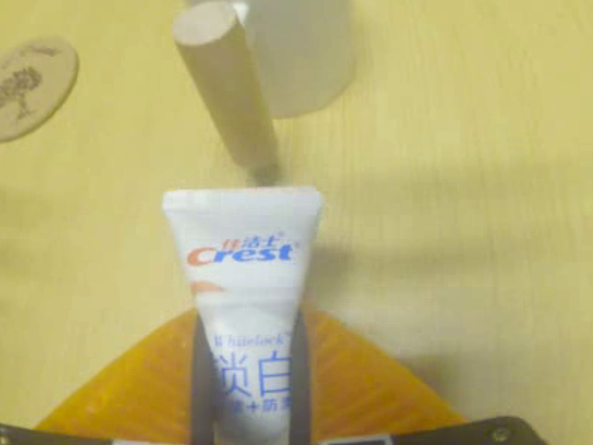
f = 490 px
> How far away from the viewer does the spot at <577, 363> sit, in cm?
Roughly 16.7 centimetres from the viewpoint.
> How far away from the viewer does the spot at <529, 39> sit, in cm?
Roughly 22.2 centimetres from the viewpoint.
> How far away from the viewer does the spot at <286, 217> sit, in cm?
Roughly 14.4 centimetres from the viewpoint.
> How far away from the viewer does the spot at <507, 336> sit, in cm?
Roughly 17.7 centimetres from the viewpoint.
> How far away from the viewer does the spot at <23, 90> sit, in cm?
Roughly 26.3 centimetres from the viewpoint.
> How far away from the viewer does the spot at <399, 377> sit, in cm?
Roughly 11.4 centimetres from the viewpoint.
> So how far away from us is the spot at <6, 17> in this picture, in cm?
30.2 centimetres from the camera.
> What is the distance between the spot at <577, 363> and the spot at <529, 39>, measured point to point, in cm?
Estimated: 18.6 centimetres.
